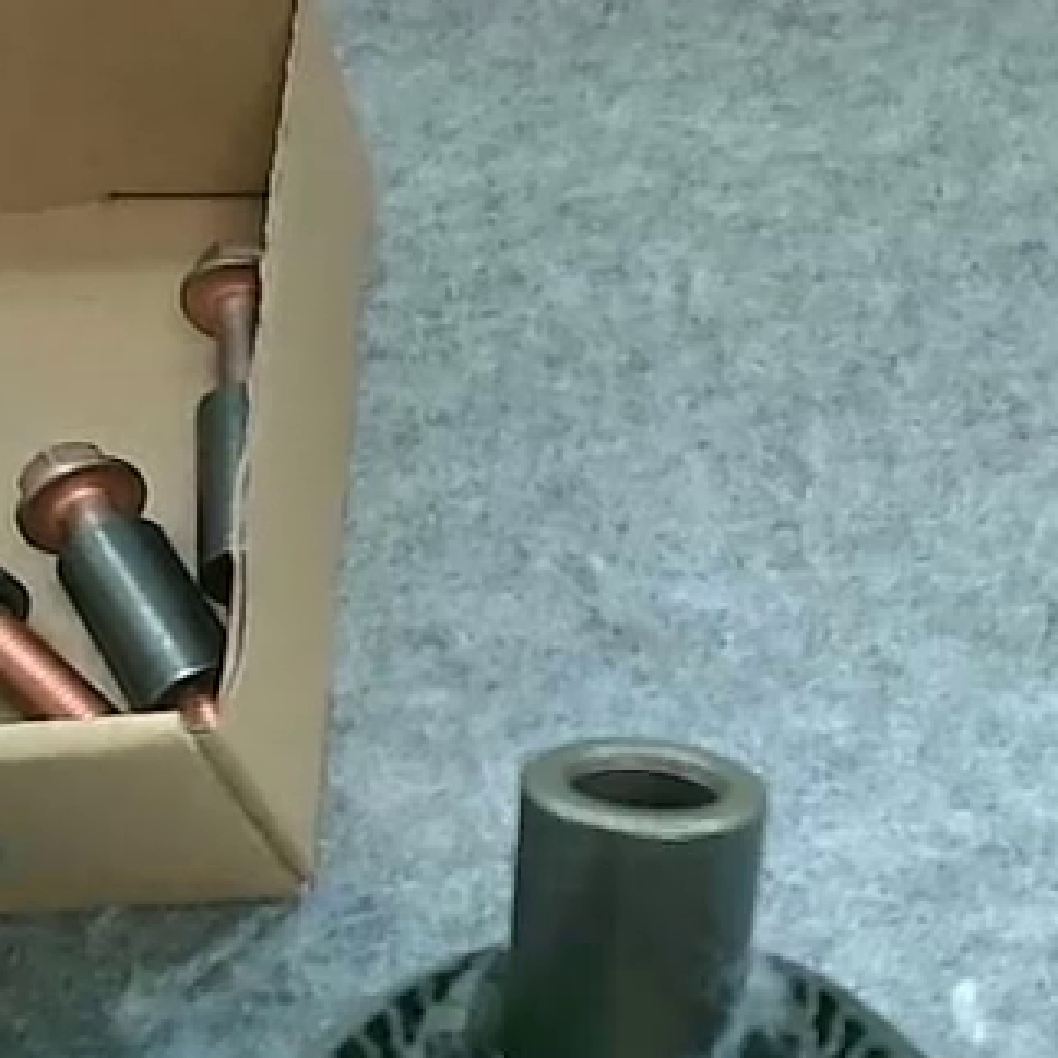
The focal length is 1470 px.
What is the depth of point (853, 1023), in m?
0.115
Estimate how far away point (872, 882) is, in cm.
21.6
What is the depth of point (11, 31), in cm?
25.4
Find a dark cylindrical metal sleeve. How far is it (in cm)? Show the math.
Pixel: (142, 607)
Edge pixels: (92, 638), (192, 581)
Span in pixels = √((192 − 92)² + (638 − 581)²) = 115 px
Real span ≈ 1.7 cm
Distance = focal length × real span ÷ span in pixels = 1470 × 1.7 ÷ 115 = 21.7 cm
